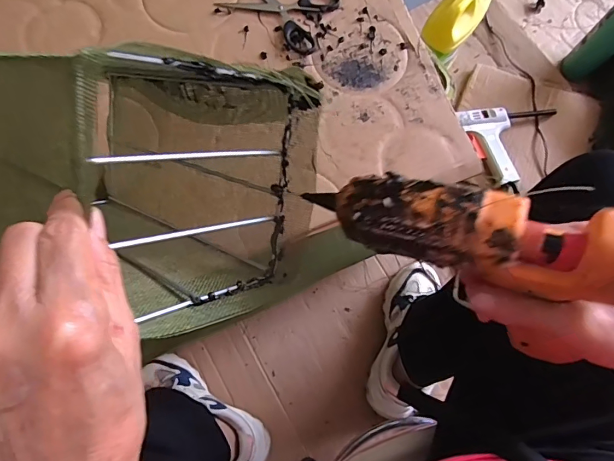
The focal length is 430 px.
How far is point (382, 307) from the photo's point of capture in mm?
781

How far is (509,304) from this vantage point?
0.258 metres

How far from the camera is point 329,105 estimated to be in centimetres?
50.9

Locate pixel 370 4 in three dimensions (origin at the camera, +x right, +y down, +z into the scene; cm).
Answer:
(8.1, -28.8, 54.6)

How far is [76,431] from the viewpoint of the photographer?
16.1 centimetres

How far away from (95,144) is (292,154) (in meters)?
0.261

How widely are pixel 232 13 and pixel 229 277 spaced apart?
378mm

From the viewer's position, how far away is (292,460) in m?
0.708

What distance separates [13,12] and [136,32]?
0.153 metres

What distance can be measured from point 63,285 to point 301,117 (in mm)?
180

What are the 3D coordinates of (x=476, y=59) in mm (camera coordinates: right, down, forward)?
(359, -364, 926)

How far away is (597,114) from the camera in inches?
34.25

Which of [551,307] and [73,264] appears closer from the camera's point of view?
[73,264]

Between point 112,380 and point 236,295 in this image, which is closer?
point 112,380

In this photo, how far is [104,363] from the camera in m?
0.161

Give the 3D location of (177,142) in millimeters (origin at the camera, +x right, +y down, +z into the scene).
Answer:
(-146, -100, 479)

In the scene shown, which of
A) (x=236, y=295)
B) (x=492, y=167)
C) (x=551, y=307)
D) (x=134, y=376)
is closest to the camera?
(x=134, y=376)

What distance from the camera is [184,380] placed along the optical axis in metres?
0.667

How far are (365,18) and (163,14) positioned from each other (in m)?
0.253

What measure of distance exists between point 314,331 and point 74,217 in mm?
634

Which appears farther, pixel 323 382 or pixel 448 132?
pixel 323 382

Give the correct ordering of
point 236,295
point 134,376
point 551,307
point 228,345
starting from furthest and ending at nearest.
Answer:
point 228,345 > point 236,295 > point 551,307 > point 134,376

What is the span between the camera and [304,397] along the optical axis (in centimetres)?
74.2
